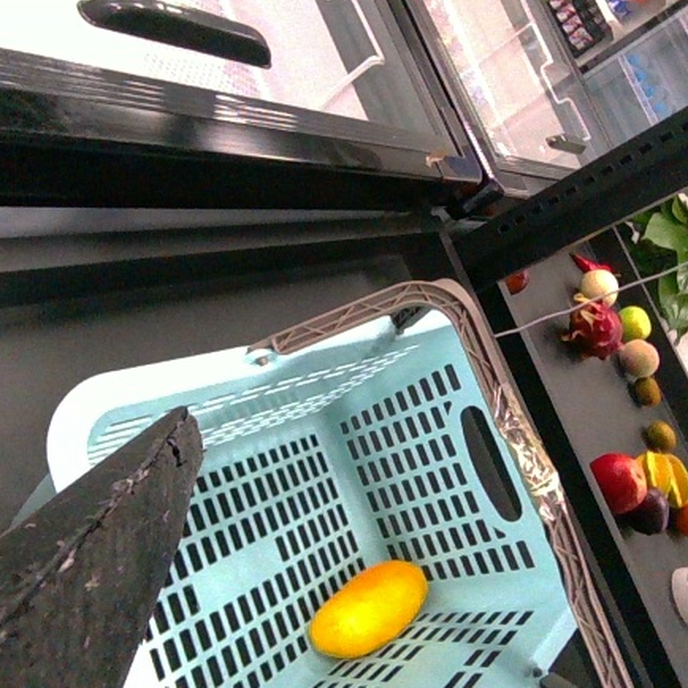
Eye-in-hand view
The yellow mango at x=381, y=600 is approximately 6.2 centimeters in width.
Physically, the yellow mango at x=381, y=600 is about 11.8 centimeters in length.
distance from the red fruit at x=620, y=477 to the yellow mango at x=381, y=600 is roughly 62.8 centimeters
For the yellow mango at x=381, y=600 versus the red fruit at x=620, y=477, closer to the camera is the yellow mango.
